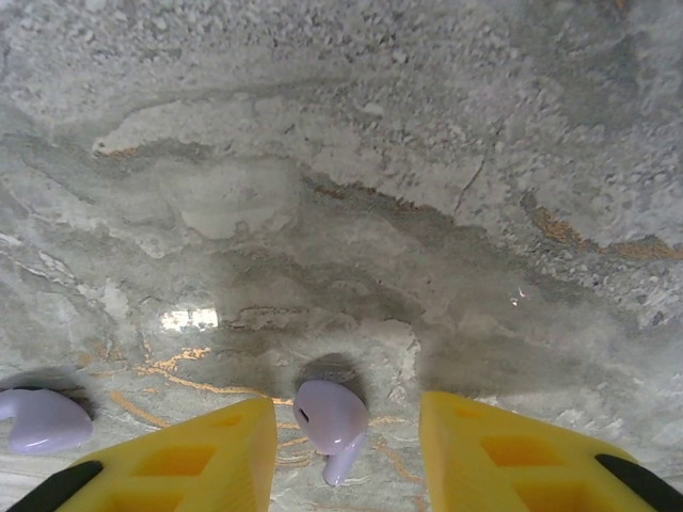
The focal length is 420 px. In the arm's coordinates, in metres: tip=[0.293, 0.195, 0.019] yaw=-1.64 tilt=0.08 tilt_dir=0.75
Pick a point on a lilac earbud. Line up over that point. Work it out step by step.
Lilac earbud: at (331, 415)
Spot straight below the gripper: (347, 414)
Offset right in the picture: about -0.003 m
Offset up in the picture: about 0.002 m
Picture right, in the arm's axes = (cos(yaw), sin(yaw)) = (cos(-1.64), sin(-1.64)) = (-0.069, -0.998)
Picture up, in the arm's axes = (-sin(yaw), cos(yaw)) = (0.998, -0.069)
Move = offset right * picture right + offset up * picture up = -0.003 * (-0.069, -0.998) + 0.002 * (0.998, -0.069) = (0.002, 0.003) m
New position = tip + move = (0.293, 0.195) + (0.002, 0.003) = (0.295, 0.198) m
Distance to move = sqrt(0.002^2 + 0.003^2) = 0.004 m
Lined up before moving (within 0.02 m)? 0.004 < 0.02, so yes
